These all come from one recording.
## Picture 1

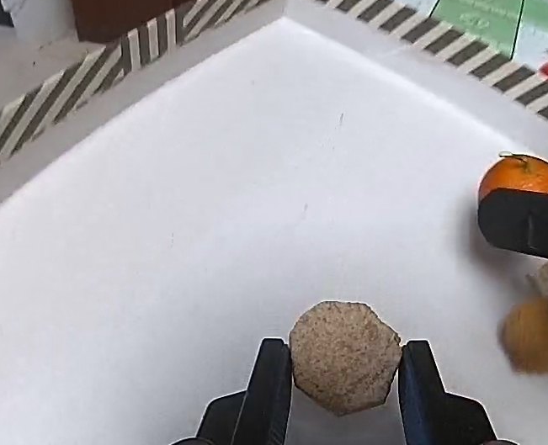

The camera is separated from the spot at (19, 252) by 7 in.
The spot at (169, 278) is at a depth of 7 in.
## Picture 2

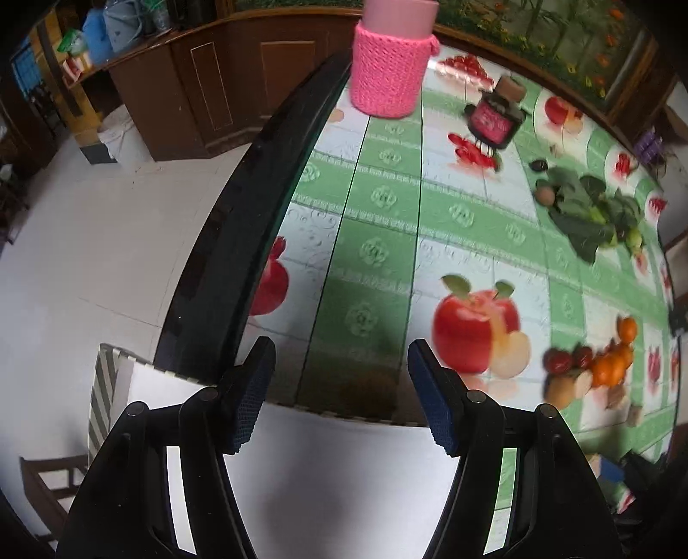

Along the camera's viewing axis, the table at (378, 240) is 8 in out.
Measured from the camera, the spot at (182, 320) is 6 in away.
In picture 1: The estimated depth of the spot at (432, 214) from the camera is 8 in.
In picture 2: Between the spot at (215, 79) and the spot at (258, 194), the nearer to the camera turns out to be the spot at (258, 194).
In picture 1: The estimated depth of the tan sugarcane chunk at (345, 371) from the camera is 5 in.
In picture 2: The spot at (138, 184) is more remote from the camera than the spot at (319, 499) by 39 in.
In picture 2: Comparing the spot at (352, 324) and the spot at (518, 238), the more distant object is the spot at (518, 238).
